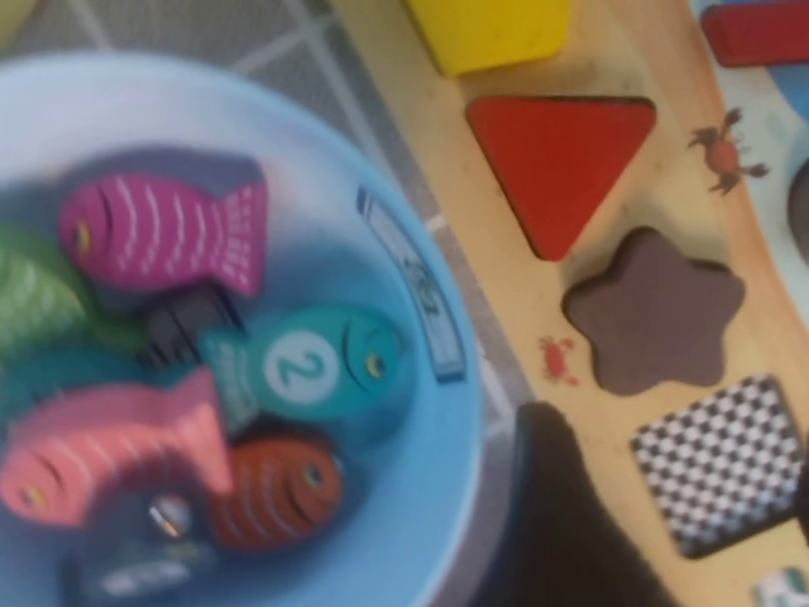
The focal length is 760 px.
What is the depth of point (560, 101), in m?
0.15
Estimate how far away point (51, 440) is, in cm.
13.3
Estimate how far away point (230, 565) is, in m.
0.17
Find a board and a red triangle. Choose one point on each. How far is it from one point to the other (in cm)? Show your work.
Board: at (759, 253), depth ≈ 15.7 cm
Red triangle: at (556, 157), depth ≈ 14.9 cm
Difference across the image ≈ 4.6 cm
Depth difference = 15.7 - 14.9 = 0.8 cm
Distance = sqrt(difference across the image^2 + depth difference^2) = sqrt(4.6^2 + 0.8^2) = 4.7 cm
